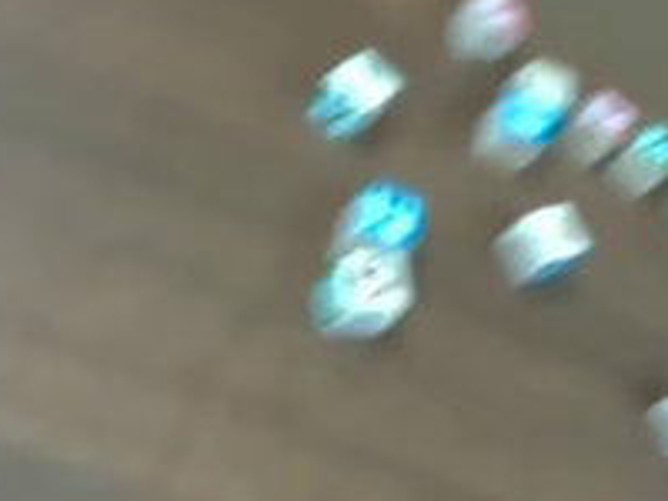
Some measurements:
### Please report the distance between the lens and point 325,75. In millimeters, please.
616 mm

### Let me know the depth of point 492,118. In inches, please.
24.8 in

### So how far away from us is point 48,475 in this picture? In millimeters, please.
456 mm

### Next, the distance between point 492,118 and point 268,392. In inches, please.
8.7 in

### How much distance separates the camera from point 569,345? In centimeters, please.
59.0 cm

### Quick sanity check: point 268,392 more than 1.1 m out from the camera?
No

